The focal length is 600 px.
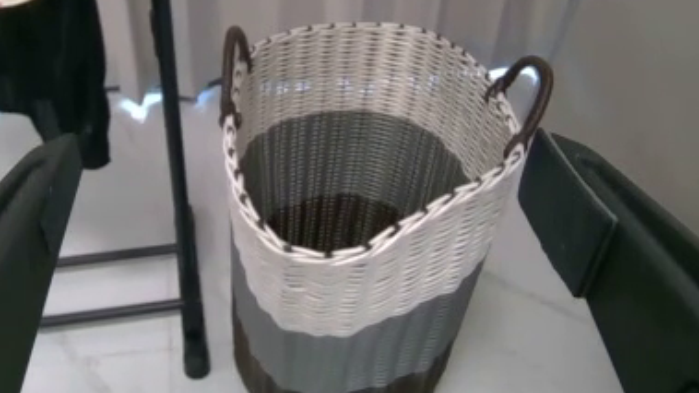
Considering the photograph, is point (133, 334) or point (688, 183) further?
point (688, 183)

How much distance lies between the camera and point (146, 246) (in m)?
1.12

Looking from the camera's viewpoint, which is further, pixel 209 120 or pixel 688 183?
pixel 209 120

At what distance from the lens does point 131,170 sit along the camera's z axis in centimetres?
131.4

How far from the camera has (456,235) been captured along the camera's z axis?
0.60 metres

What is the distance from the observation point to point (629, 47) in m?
1.35

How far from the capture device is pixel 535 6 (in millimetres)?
1771

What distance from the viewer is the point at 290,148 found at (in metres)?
0.93

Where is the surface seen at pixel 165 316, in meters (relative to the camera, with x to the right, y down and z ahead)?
(-0.313, 0.203, 0.987)

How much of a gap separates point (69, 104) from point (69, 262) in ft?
1.43

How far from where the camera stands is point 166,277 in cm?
105.5

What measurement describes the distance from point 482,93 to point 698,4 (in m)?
0.67

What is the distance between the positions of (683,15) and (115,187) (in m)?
1.19

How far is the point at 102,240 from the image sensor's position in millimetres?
1117

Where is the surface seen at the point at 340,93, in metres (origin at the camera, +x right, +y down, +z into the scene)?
(-0.018, -0.163, 0.941)

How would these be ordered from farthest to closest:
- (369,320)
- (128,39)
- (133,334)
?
(128,39), (133,334), (369,320)

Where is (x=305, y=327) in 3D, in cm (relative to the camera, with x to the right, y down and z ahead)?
(-4.7, 13.0, 60.2)

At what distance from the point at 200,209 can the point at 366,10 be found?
76.0 cm

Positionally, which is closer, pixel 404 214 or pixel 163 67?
pixel 163 67

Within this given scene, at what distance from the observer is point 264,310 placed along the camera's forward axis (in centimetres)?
63.1

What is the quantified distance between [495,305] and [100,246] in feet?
2.39

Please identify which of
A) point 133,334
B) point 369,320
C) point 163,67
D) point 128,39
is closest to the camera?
point 369,320

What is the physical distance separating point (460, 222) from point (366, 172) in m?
0.45
